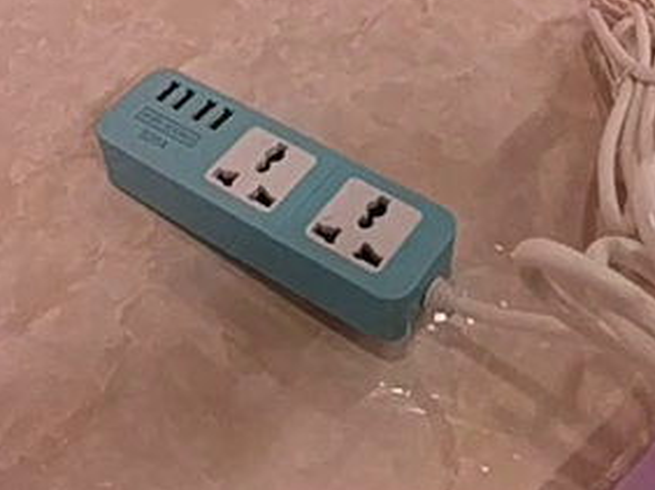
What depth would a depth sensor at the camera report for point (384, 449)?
12.5in, roughly.
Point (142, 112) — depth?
It's 13.7in away.
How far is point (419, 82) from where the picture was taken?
16.3in from the camera.
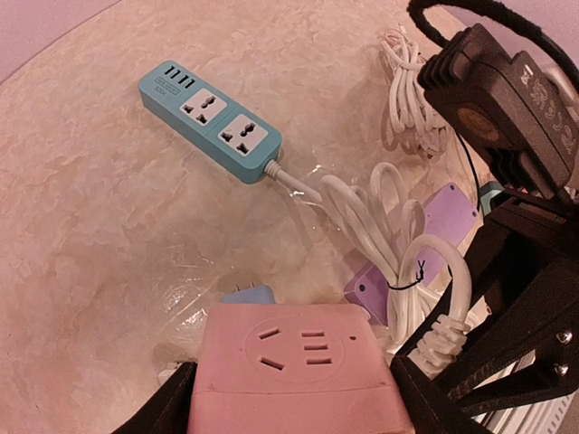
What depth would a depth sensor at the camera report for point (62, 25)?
12.3in, roughly.
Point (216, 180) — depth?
It's 11.4in away.
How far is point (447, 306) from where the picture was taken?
4.3in from the camera.
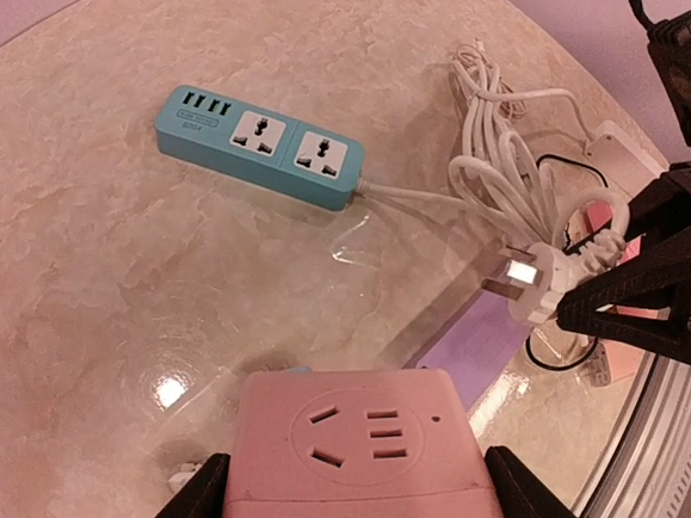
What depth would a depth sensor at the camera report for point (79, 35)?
12.7in, roughly.
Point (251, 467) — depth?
It's 3.1in away.
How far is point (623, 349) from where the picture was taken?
12.9in from the camera.
